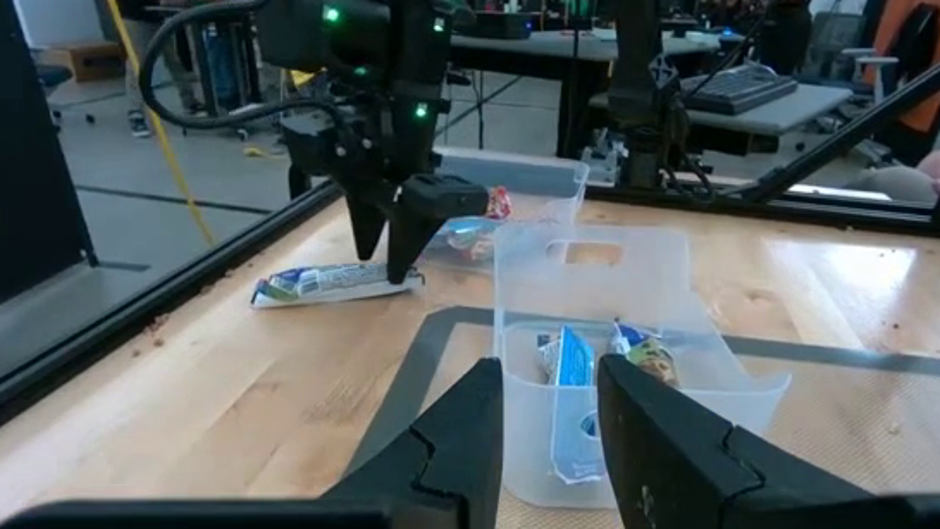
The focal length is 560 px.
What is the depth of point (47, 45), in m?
4.541
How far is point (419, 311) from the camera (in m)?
0.460
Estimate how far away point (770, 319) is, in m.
0.473
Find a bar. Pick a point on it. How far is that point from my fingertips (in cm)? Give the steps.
Where the fingertips would meet: pixel (547, 374), depth ≈ 11.0 cm
Bar: pixel (333, 283), depth ≈ 45.1 cm
Forward = object depth - fingertip depth = 45.1 - 11.0 = 34.1 cm
Right of the fingertips ≈ -14.2 cm
Down from the fingertips ≈ -1.4 cm
Distance = sqrt(forward^2 + right^2 + down^2) = sqrt(34.1^2 + (-14.2)^2 + (-1.4)^2) = 37.0 cm
